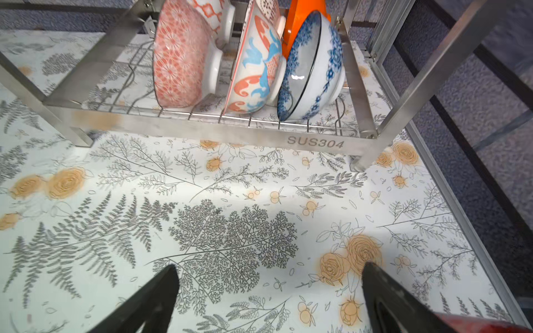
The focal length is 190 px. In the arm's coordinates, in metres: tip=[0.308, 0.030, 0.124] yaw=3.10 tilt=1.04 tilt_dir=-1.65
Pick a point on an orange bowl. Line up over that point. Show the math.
Orange bowl: pixel (293, 25)
Where the gripper would land: (263, 286)
Error right in the image: about 0.031 m
Error up in the image: about 0.286 m
Image right, in the arm's axes = (cos(yaw), sin(yaw)) = (cos(3.10), sin(3.10)) = (-0.999, 0.042)
Image up, in the arm's axes = (-sin(yaw), cos(yaw)) = (-0.042, -0.999)
Move = error right * image right + error up * image up = 0.031 * (-0.999, 0.042) + 0.286 * (-0.042, -0.999) = (-0.043, -0.284) m
Goal = tip + move = (0.308, 0.030) + (-0.043, -0.284) = (0.265, -0.254) m
Distance to move = sqrt((-0.043)^2 + (-0.284)^2) = 0.287 m
Lined up to begin with (within 0.02 m)? 0.287 >= 0.02, so no
